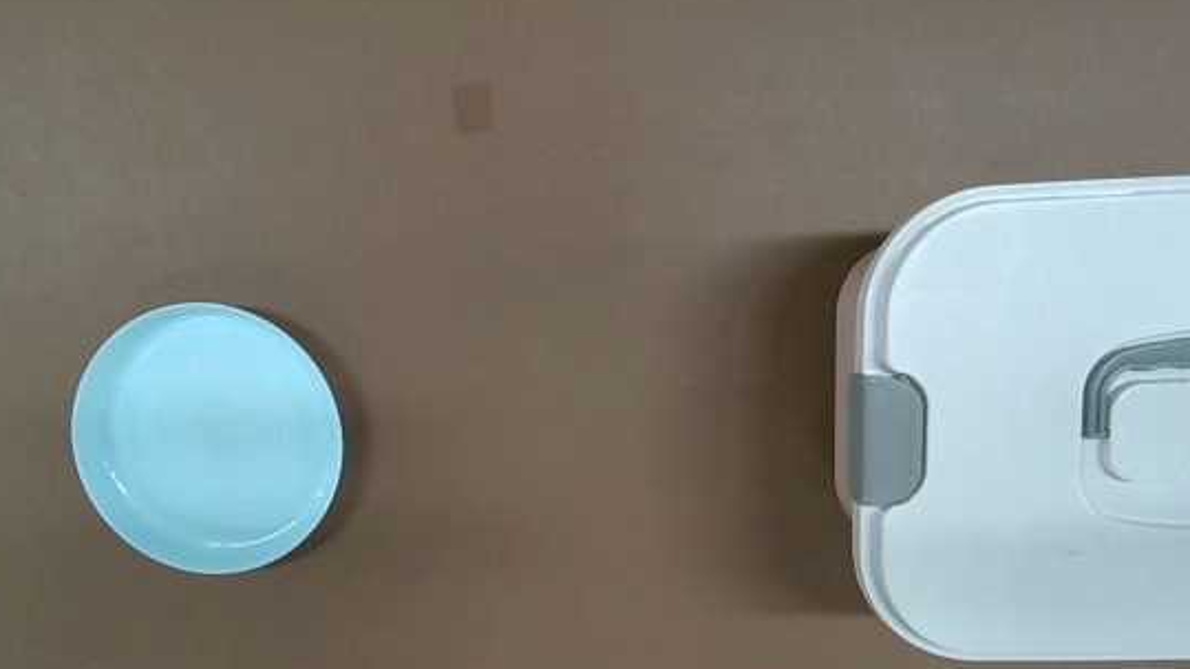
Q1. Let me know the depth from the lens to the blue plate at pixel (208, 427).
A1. 58.5 cm

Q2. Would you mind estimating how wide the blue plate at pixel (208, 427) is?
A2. 18.6 cm

